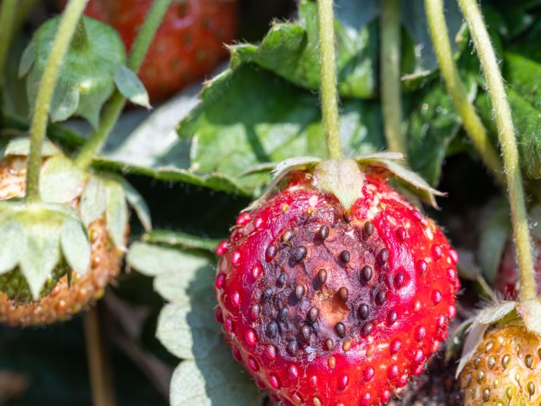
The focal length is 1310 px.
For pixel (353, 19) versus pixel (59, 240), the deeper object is pixel (353, 19).
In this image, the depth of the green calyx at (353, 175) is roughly fifteen centimetres.
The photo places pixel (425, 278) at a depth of sixteen centimetres.
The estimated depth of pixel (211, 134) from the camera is eighteen centimetres.
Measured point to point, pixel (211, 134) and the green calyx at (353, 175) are three centimetres apart.
